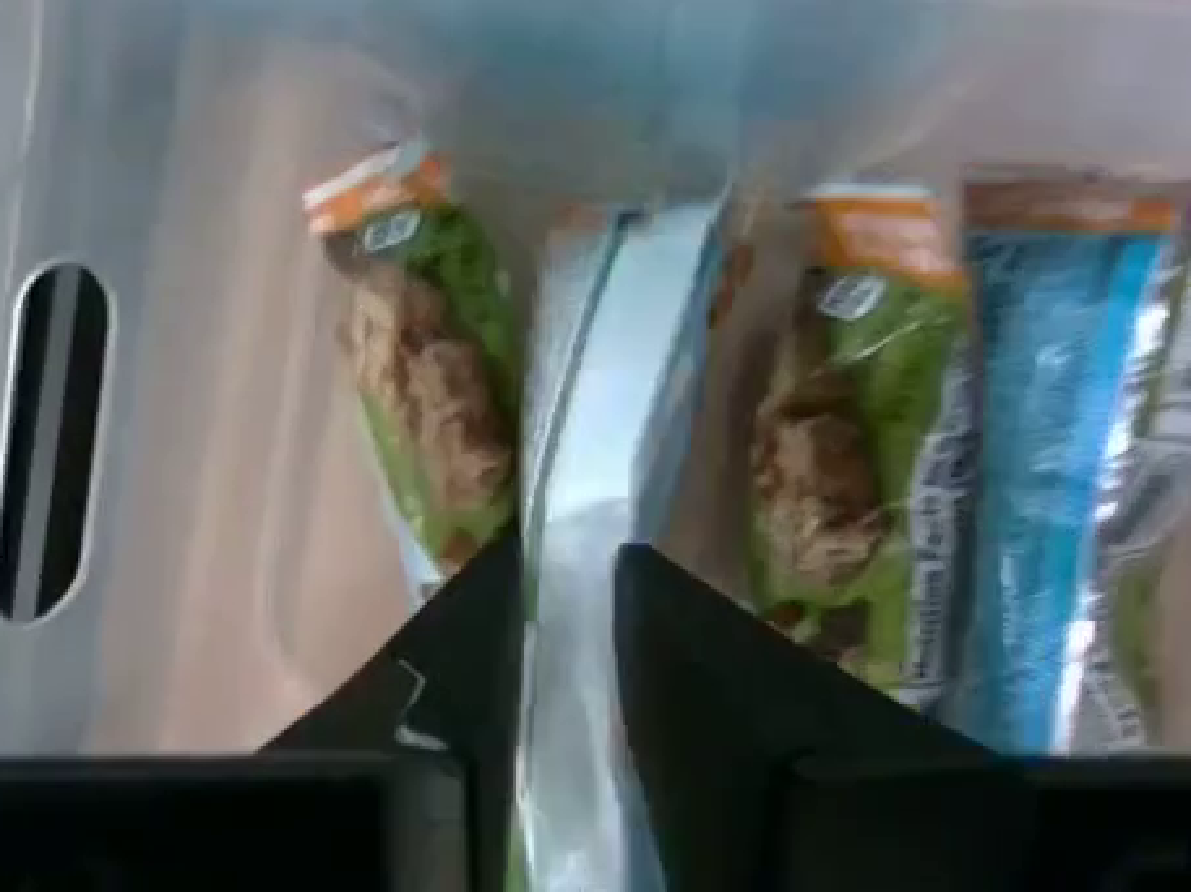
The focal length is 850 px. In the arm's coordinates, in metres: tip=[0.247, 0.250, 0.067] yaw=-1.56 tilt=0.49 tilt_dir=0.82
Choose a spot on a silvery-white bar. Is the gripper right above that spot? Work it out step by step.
Silvery-white bar: pixel (592, 423)
Where the gripper would land: (567, 577)
Error right in the picture: about 0.002 m
Error up in the picture: about 0.020 m
Picture right, in the arm's axes = (cos(yaw), sin(yaw)) = (cos(-1.56), sin(-1.56)) = (0.011, -1.000)
Picture up, in the arm's axes = (-sin(yaw), cos(yaw)) = (1.000, 0.011)
Move = error right * picture right + error up * picture up = 0.002 * (0.011, -1.000) + 0.020 * (1.000, 0.011) = (0.020, -0.002) m
Target = tip + move = (0.247, 0.250) + (0.020, -0.002) = (0.267, 0.248) m
Length of the move = sqrt(0.020^2 + (-0.002)^2) = 0.02010 m
Lined up (within 0.02 m)? 0.02010 >= 0.02, so no
